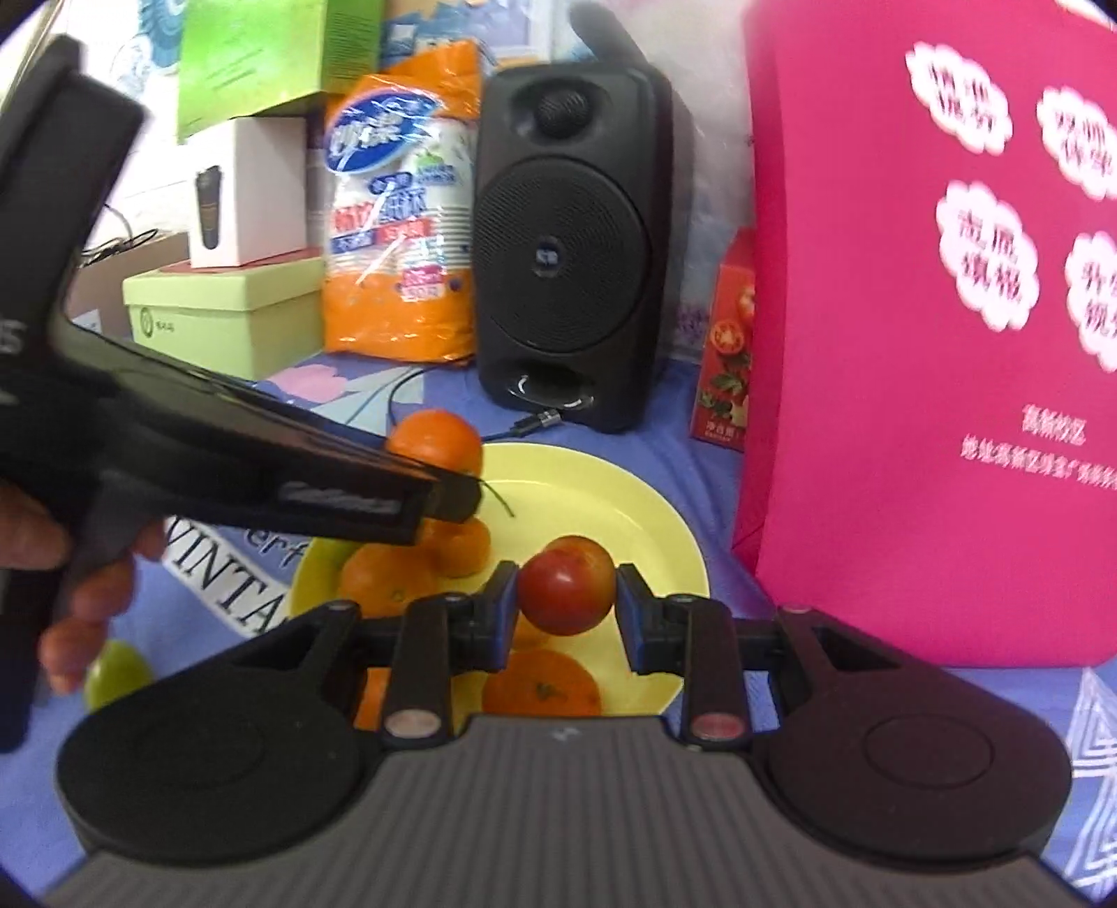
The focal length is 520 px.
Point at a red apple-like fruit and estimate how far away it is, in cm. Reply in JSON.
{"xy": [567, 584], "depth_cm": 12.6}
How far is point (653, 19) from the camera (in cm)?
28.9
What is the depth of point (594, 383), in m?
0.32
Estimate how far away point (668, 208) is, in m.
0.27
